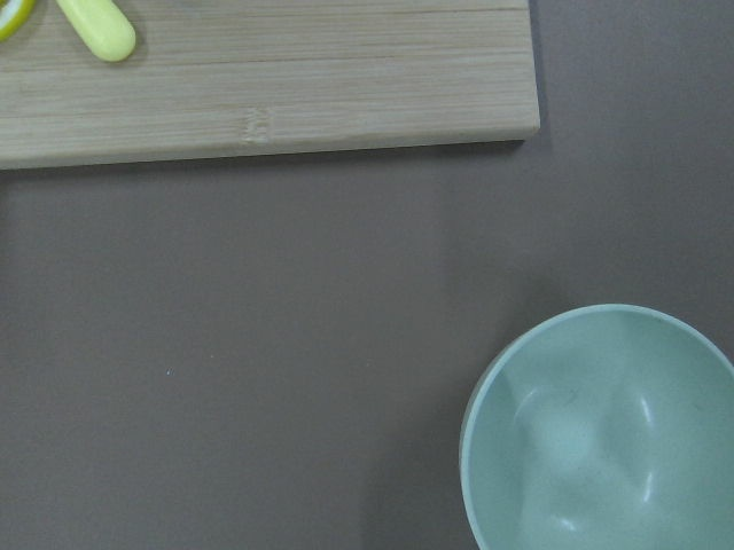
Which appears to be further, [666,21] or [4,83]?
[666,21]

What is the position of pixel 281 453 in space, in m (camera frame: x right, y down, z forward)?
(-0.043, 0.088, 0.266)

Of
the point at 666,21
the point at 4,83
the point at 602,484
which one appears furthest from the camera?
the point at 666,21

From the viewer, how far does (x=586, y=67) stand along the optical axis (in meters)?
0.293

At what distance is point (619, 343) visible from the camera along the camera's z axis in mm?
257

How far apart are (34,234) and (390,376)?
19.1cm

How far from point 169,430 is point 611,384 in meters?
0.225

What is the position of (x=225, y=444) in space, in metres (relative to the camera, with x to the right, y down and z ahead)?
(-0.070, 0.083, 0.264)

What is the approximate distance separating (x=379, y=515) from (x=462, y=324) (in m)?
0.105

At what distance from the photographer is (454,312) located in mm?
279

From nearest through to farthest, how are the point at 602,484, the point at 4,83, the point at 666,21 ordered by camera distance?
the point at 4,83 → the point at 602,484 → the point at 666,21

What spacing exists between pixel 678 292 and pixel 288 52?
0.794ft

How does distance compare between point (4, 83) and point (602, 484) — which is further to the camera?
point (602, 484)

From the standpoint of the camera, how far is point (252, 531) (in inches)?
10.35

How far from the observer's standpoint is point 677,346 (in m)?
0.244

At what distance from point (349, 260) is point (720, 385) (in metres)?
0.183

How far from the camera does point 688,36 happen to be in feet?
0.983

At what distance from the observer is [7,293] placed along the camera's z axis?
0.259 metres

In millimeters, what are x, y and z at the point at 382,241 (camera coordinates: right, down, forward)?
(8, -19, 277)

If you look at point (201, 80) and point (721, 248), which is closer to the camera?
point (201, 80)

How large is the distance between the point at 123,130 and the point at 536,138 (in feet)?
0.690

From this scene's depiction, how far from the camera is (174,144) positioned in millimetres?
254

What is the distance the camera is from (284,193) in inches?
10.79
